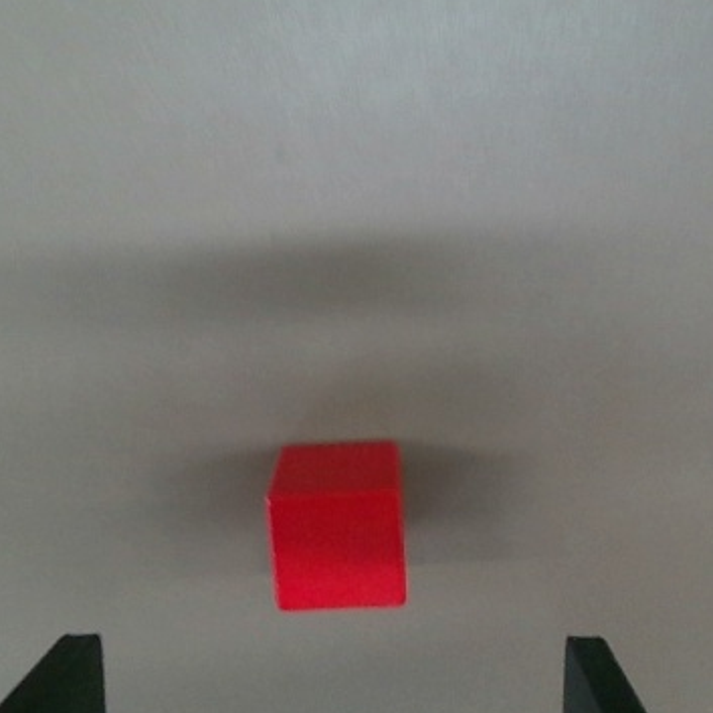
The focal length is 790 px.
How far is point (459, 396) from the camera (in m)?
0.32
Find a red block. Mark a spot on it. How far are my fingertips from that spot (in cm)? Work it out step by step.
Where the fingertips would meet: pixel (337, 653), depth ≈ 16.4 cm
Red block: pixel (336, 491), depth ≈ 28.0 cm
Forward = object depth - fingertip depth = 28.0 - 16.4 = 11.6 cm
Right of the fingertips ≈ -0.8 cm
Down from the fingertips ≈ -1.4 cm
Straight-line distance = √(forward² + right² + down²) = √(11.6² + (-0.8)² + (-1.4)²) = 11.7 cm
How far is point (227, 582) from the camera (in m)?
0.34
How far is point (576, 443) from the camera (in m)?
0.33
